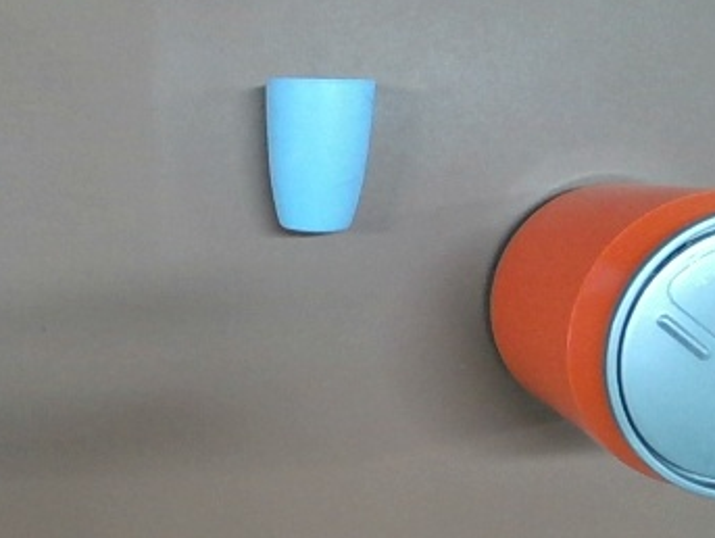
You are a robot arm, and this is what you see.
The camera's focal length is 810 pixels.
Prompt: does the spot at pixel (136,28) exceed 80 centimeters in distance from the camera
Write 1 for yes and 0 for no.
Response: 0

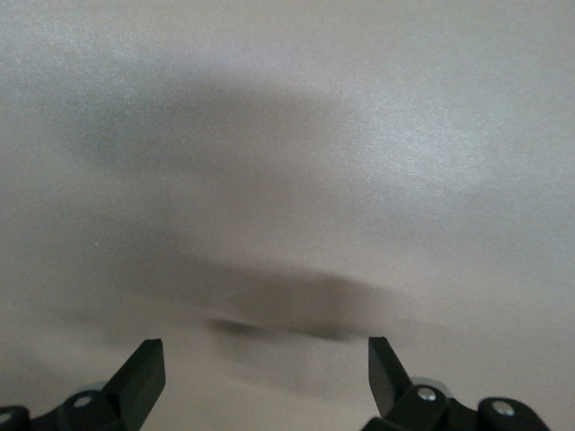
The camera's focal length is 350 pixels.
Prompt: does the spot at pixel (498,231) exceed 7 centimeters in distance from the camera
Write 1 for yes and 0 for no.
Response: 1

